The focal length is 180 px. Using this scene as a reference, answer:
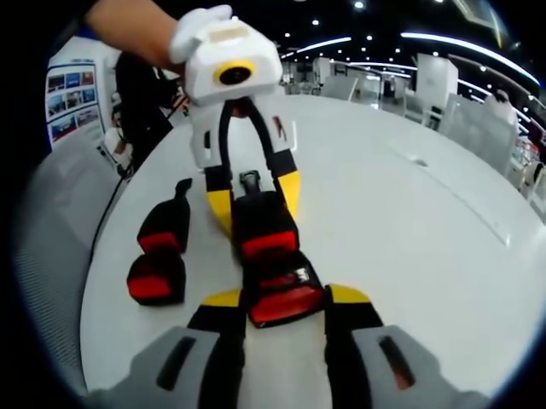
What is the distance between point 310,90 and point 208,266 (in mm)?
5714

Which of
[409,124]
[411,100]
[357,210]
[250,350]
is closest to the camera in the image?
[250,350]

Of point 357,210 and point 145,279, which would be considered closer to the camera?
point 145,279

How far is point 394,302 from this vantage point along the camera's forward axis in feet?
0.354

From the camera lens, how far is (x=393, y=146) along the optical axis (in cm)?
36.6

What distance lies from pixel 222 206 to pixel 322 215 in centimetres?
10.4

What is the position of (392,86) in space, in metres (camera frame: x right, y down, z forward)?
(3.530, -3.822, 3.756)

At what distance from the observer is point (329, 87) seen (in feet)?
4.260

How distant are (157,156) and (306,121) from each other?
1.546 feet

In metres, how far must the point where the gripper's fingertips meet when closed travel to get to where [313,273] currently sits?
0.030

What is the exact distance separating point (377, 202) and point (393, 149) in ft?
0.806

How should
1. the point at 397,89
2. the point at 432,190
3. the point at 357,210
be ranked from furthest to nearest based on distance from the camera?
the point at 397,89
the point at 432,190
the point at 357,210

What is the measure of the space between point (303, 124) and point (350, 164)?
0.914 ft

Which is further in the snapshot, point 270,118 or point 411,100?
point 411,100

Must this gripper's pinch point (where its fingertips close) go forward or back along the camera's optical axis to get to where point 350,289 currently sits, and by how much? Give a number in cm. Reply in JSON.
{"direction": "back", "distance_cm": 3.0}

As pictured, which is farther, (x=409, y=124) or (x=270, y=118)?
(x=409, y=124)

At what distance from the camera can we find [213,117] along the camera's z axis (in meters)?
0.132

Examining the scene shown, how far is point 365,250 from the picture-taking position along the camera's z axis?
151 millimetres

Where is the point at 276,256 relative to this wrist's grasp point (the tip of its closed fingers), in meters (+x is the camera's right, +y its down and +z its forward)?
(-0.005, -0.028, 0.004)

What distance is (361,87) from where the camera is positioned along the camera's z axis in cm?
446.9

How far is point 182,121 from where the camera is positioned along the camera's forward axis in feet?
2.867

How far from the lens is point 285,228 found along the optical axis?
0.447ft

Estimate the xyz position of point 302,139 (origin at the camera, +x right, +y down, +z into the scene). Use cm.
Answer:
(5.4, -16.1, 38.9)

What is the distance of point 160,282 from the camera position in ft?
0.345

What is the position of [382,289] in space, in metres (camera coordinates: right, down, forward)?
(0.084, 0.065, 0.119)

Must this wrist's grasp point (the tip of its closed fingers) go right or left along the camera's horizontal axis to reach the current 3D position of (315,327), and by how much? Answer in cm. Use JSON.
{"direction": "right", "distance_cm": 2.1}

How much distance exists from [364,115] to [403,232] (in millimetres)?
699
